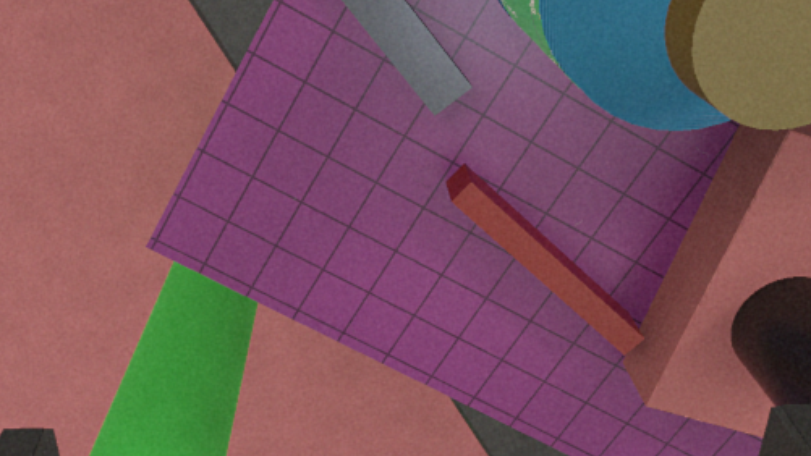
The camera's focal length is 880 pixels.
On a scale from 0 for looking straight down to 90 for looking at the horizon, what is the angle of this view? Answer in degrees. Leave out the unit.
23
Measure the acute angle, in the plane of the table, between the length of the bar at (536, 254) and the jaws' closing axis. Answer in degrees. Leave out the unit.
44
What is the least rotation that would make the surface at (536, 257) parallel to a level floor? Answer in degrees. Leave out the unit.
1
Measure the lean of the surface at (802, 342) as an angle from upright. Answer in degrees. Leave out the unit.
0
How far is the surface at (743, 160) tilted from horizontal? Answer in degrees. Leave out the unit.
90
